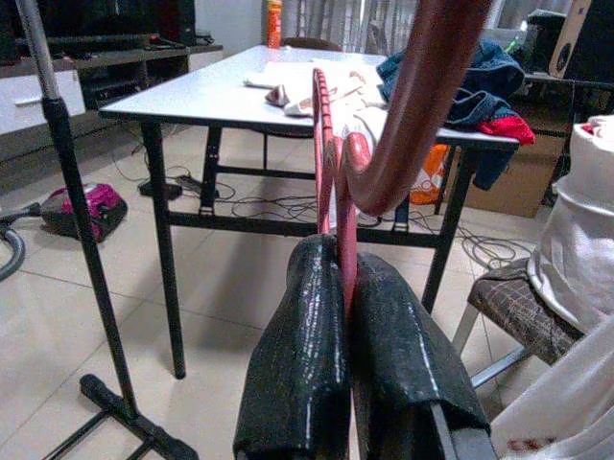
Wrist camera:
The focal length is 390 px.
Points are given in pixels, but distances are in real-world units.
[request] How far is the point at (411, 321) located from the point at (550, 241)? Use a full sentence.
[reply] The point at (550, 241) lies at a distance from the point at (411, 321) of about 31.2 in.
[request] Which is further off, the point at (411, 321) or the point at (569, 274)? Use a full sentence.
[reply] Of the point at (411, 321) and the point at (569, 274), the one farther from the camera is the point at (569, 274).
[request] Need depth of the point at (550, 241) from the camera. Use a full sentence.
[reply] The camera is separated from the point at (550, 241) by 28.7 in.
